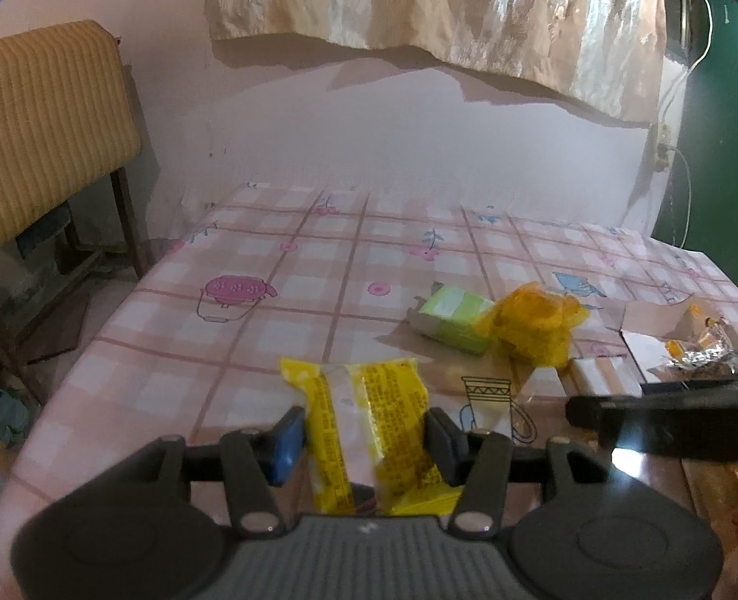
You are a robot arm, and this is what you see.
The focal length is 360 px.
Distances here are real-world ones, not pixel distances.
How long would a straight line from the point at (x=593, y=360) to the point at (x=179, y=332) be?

About 29.4 cm, straight-line.

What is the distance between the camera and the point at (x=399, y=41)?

Roughly 68.2 cm.

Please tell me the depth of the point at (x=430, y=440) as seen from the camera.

Estimated at 12.2 cm.

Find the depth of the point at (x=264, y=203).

Its depth is about 44.5 cm.

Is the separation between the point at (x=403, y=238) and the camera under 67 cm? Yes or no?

Yes.

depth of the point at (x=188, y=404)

It's 18.9 cm away.

